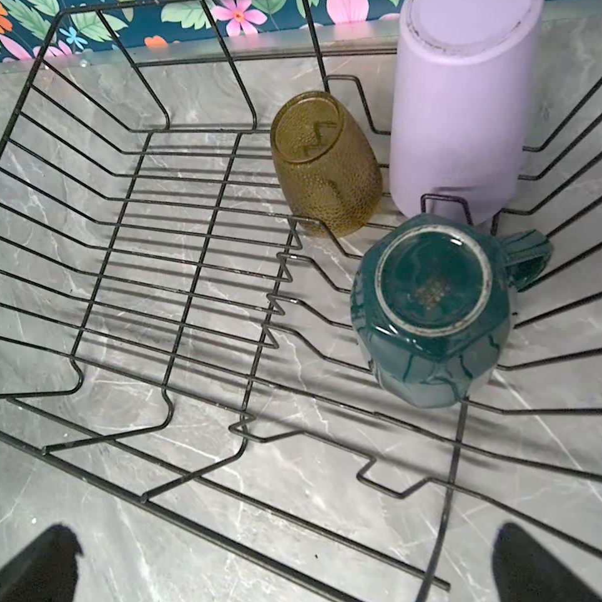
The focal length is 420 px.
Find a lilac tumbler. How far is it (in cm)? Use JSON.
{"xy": [474, 4], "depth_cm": 18.7}
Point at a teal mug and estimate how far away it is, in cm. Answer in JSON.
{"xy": [441, 275], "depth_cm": 17.7}
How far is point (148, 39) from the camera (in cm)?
53.0
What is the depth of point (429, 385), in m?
0.190
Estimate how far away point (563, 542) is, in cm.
24.9
